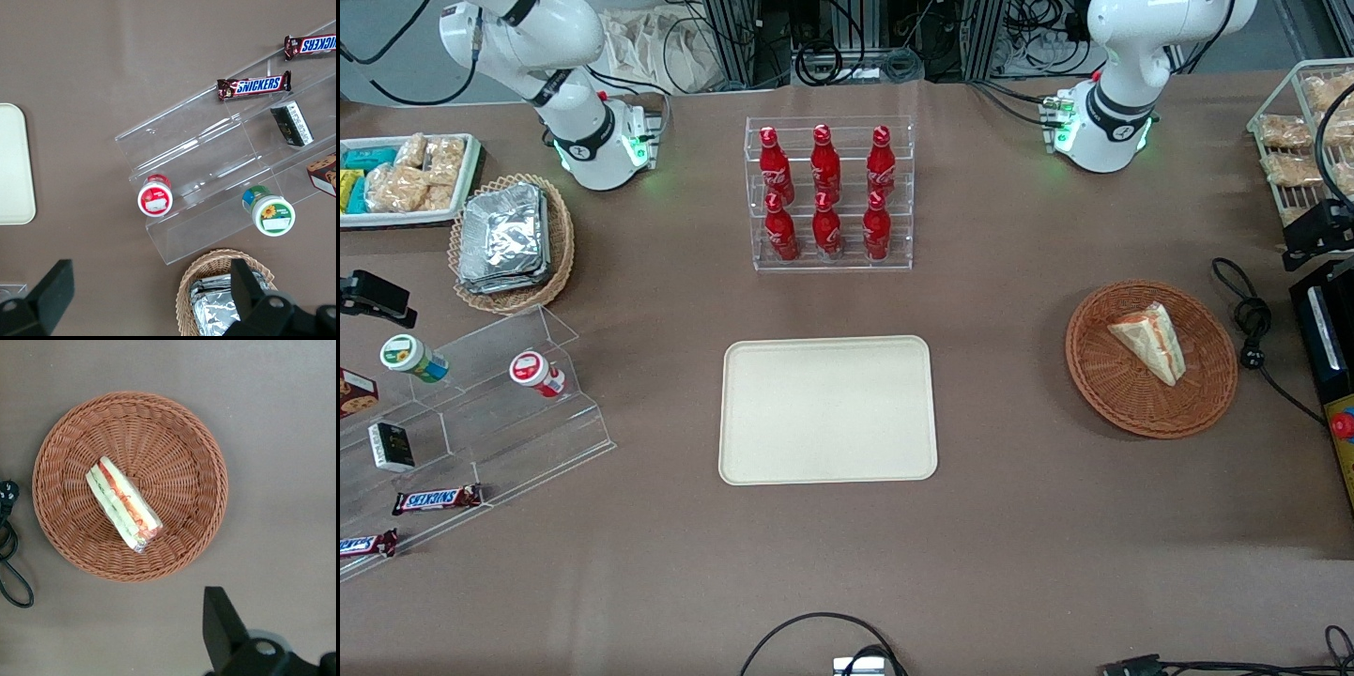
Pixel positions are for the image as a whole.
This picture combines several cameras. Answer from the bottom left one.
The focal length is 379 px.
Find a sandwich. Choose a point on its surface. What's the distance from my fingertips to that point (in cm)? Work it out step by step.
Where the fingertips would meet: pixel (96, 591), depth ≈ 16.3 cm
Sandwich: pixel (124, 505), depth ≈ 53.3 cm
Ahead = object depth - fingertip depth = 53.3 - 16.3 = 37.0 cm
Right of the fingertips ≈ 1.2 cm
Down from the fingertips ≈ -0.4 cm
Total distance = √(ahead² + right² + down²) = √(37.0² + 1.2² + (-0.4)²) = 37.0 cm
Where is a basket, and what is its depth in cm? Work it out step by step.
Location: (190, 456)
Edges: (32, 486), (227, 486)
Apparent size = 227 - 32 = 195 px
Physical size ≈ 29.1 cm
Depth = focal length · physical size / apparent size = 379 · 29.1 / 195 = 56.6 cm
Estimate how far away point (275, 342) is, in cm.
57.4
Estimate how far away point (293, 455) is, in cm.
60.4
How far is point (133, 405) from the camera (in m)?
0.555
